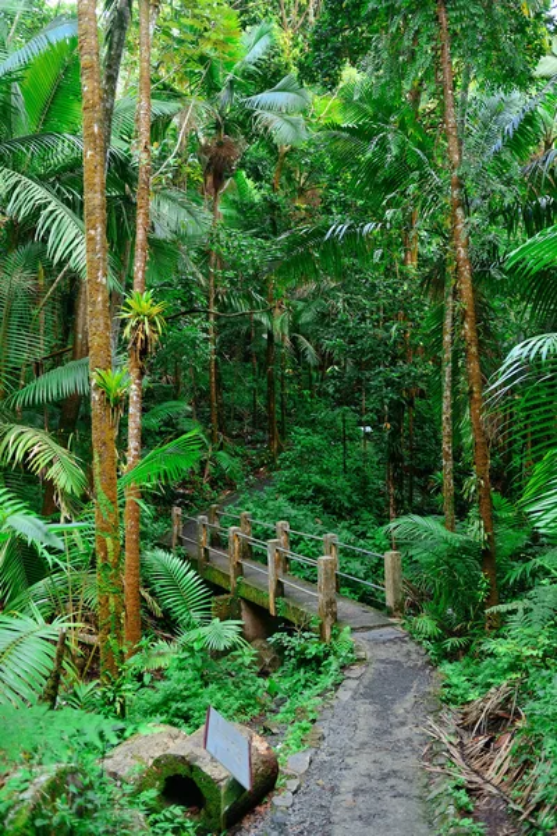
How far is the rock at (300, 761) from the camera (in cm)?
546.1
